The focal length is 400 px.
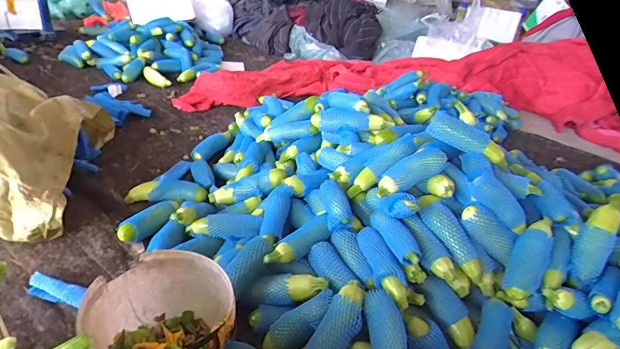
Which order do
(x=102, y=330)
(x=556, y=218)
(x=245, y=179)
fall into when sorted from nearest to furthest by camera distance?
(x=102, y=330)
(x=556, y=218)
(x=245, y=179)

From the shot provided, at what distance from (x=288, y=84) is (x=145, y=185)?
3.688ft

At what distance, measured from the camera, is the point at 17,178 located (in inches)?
40.91

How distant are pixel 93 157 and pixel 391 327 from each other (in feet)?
4.009

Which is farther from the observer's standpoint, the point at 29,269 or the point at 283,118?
the point at 283,118

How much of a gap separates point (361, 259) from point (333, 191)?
214 mm

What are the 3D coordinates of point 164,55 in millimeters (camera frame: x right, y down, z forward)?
(-903, -739, 2481)

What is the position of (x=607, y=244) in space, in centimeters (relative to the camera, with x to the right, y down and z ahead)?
(70.8, 16.8, 95.5)

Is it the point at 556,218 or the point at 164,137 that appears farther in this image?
the point at 164,137

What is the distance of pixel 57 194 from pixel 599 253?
1.400m

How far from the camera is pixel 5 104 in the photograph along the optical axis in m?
1.251

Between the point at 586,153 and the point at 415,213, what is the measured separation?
69.98 inches

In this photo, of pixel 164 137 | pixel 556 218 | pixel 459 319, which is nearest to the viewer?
pixel 459 319

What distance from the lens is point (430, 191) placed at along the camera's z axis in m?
1.067

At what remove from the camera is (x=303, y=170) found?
4.214ft

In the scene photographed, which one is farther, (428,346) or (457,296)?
(457,296)

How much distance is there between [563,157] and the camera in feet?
7.174

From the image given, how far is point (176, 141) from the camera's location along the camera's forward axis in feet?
5.474

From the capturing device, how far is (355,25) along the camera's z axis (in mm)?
2704

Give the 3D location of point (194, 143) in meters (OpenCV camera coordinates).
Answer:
(-0.480, -0.128, 1.661)

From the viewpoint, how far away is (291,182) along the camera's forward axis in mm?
1167

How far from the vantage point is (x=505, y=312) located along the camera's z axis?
90.0 cm

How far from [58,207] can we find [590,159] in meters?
2.491
